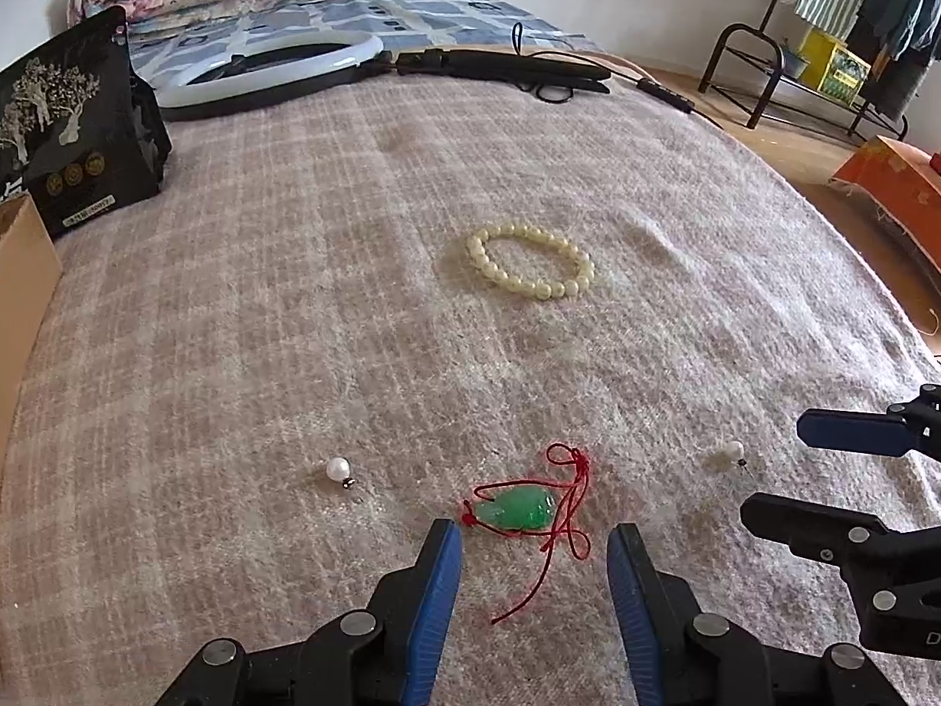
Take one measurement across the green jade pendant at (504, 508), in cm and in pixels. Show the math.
True size ≈ 3.0 cm
Endpoints: (473, 508), (555, 508)
Apparent size = 555 − 473 = 82 px
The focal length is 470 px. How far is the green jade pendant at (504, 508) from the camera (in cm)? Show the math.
Depth = focal length × true size / apparent size = 470 × 3.0 / 82 = 17.2 cm
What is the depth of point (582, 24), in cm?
133.9
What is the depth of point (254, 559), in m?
0.136
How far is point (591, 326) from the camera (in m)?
0.218
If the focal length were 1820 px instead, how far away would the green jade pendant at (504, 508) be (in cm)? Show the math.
Depth = focal length × true size / apparent size = 1820 × 3.0 / 82 = 66.6 cm
